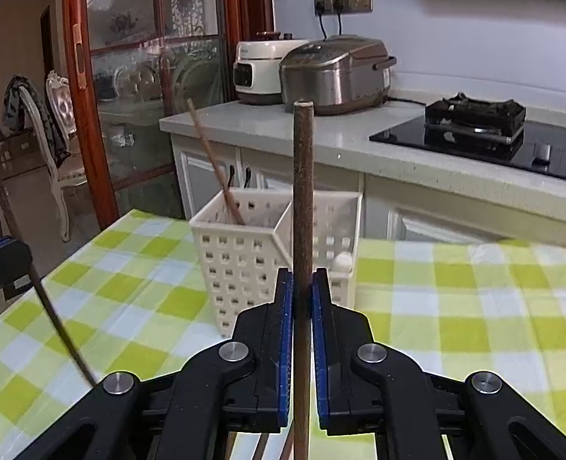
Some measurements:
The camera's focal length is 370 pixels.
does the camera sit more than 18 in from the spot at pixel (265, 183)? yes
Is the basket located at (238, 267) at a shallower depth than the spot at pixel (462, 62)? yes
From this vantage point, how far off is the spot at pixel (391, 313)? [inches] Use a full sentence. The camera depth at the spot at pixel (391, 313) is 16.1 in.
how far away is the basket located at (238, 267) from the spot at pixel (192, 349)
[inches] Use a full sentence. distance from the spot at pixel (192, 349) to the basket located at (238, 267) is roughly 4.9 in
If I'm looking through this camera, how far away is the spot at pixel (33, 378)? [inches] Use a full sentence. The spot at pixel (33, 378) is at a depth of 12.9 in.
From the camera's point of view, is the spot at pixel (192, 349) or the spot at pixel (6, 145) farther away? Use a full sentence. Between the spot at pixel (192, 349) and the spot at pixel (6, 145), the one that lies farther from the camera is the spot at pixel (6, 145).
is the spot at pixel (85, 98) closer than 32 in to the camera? no
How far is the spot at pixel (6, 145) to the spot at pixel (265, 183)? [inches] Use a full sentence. The direct distance between the spot at pixel (6, 145) and the spot at pixel (265, 183) works out to 204.2 in.
